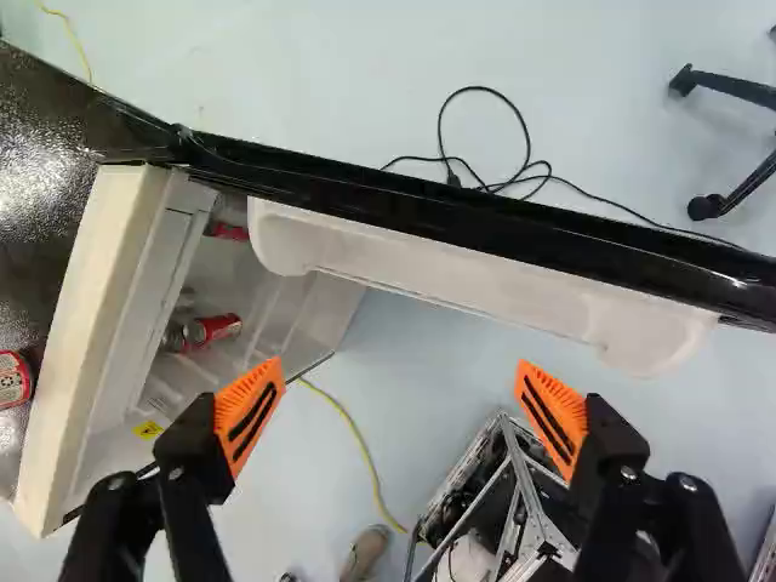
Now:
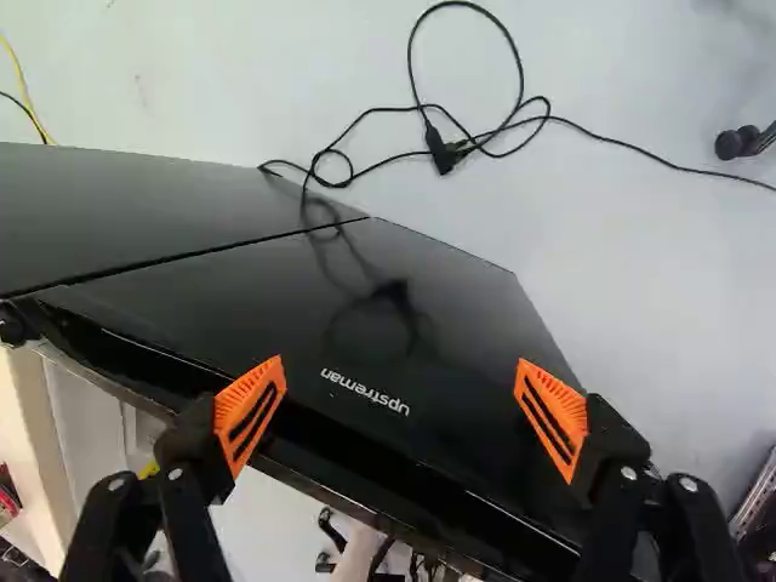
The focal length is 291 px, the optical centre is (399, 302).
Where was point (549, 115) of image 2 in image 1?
[550, 175]
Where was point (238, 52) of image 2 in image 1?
[297, 103]
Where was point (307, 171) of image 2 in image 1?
hidden
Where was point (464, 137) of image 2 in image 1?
[480, 185]
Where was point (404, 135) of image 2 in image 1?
[429, 177]
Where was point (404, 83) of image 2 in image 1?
[433, 141]
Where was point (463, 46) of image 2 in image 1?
[483, 119]
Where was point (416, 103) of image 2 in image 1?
[442, 156]
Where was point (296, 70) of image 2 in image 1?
[344, 122]
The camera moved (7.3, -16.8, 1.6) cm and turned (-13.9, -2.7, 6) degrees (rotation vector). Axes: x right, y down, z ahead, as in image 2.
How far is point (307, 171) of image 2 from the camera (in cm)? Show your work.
Same point in image 1: hidden, so can't triangulate
Estimated depth ≈ 91.8 cm
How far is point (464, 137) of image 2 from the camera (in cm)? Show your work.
Same point in image 1: (480, 185)
Lens distortion: small
With the camera's turn undone = (480, 185) rotated by (13.9, 2.7, -6) degrees = (489, 79)
Disparity in y = 79 - 137 = -58 px
Pixels from centre = 79 - 302 = -223 px
Depth = (focal length · move down - pixels from centre · move ahead) / disparity = (291 · (-16.8) - (-223) · 1.6) / (-58) = (-4888.8 - (-356.8)) / (-58) = -4532 / (-58) = 78.1 cm
